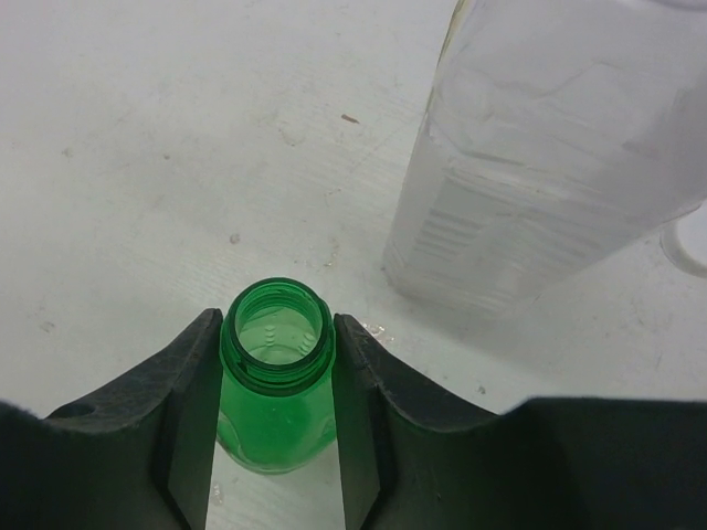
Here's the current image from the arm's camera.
A vertical partition drawn in the image halfway between the green bottle near (275, 431) and the white cap near (705, 240) splits the picture in two. Which part holds the white cap near (705, 240): right or left?
A: left B: right
B
Is the list [the green bottle near (275, 431), the white cap near (705, 240)] already sorted by image x from smallest to largest, with x growing rightward?
A: yes B: no
A
After exchanging the positions of the green bottle near (275, 431) and the white cap near (705, 240), would the camera see the white cap near (705, 240) as the nearer of the two?
A: no B: yes
B
Pulling a blind down over this picture from the top, which disappears first: the green bottle near (275, 431) or the white cap near (705, 240)?
A: the green bottle B: the white cap
B
